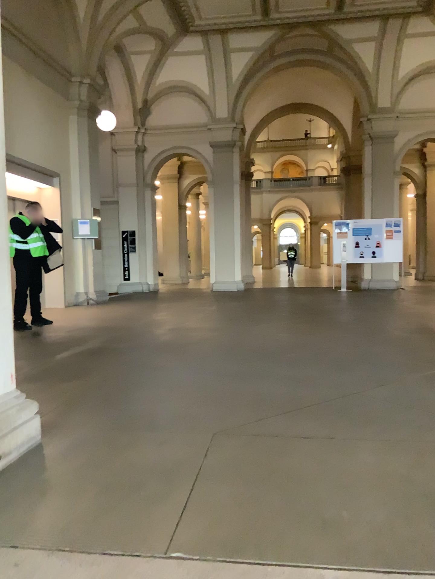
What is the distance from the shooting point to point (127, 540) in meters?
1.50

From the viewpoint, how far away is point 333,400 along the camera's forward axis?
9.63 ft

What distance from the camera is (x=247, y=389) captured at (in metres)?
3.22

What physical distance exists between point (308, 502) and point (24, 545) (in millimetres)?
949

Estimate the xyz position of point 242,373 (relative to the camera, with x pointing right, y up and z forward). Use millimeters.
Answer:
(196, -684, 3654)

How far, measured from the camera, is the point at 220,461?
6.78 feet

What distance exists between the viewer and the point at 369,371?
366 centimetres

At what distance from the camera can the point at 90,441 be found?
7.58 feet

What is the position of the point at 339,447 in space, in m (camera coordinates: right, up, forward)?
(0.56, -0.75, 2.20)

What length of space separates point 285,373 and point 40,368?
6.26 feet

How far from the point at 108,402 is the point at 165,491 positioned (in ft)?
3.98

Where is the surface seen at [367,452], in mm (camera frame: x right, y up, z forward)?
(670, -754, 2143)

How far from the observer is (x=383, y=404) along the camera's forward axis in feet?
9.25

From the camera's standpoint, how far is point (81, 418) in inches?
104

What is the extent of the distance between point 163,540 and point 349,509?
649 millimetres

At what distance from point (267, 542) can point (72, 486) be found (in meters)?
0.81

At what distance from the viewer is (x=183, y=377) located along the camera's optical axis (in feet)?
11.6
